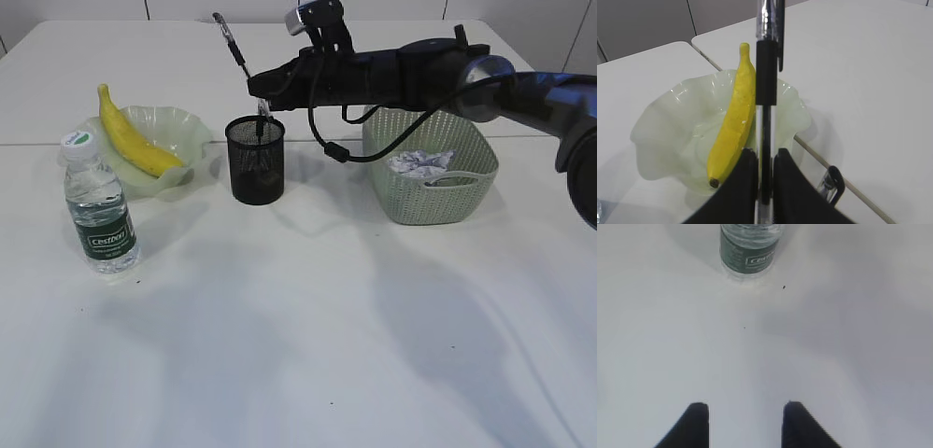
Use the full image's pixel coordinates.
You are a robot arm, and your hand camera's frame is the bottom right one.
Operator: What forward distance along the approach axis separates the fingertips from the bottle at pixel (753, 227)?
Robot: about 0.223 meters
